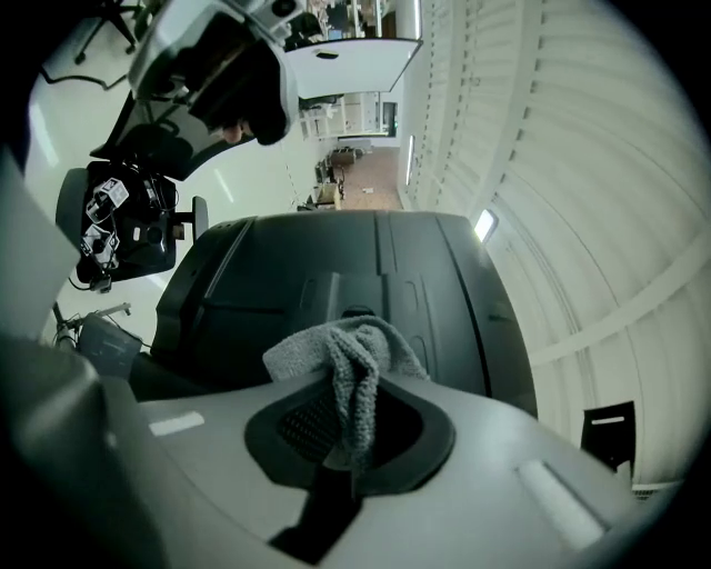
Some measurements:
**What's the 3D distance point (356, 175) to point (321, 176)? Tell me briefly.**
~1216 mm

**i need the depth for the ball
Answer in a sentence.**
I'd need a view that shows the ball, and this one doesn't.

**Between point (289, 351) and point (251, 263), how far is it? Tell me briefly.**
approx 248 mm

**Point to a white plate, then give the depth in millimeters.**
I can't spot any white plate.

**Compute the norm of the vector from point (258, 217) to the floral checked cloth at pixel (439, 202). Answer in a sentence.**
I can't answer that: there isn't a floral checked cloth in the photo.

